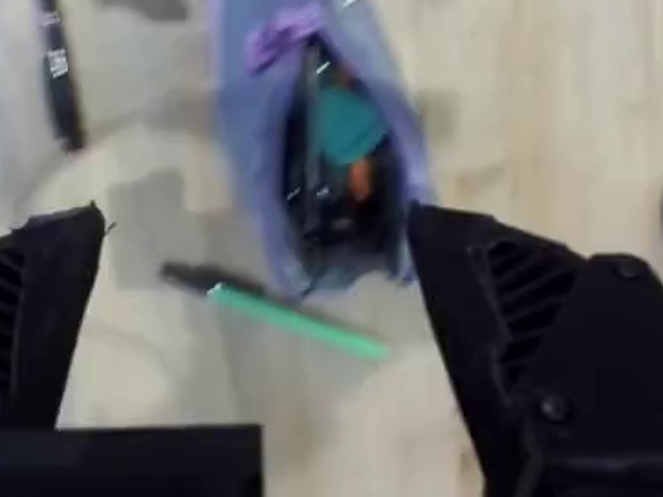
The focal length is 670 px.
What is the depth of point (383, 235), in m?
0.348
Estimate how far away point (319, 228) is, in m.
0.365
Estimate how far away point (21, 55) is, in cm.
37.8
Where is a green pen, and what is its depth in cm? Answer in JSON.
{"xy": [204, 279], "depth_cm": 39.8}
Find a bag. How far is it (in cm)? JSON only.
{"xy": [319, 121], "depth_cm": 35.4}
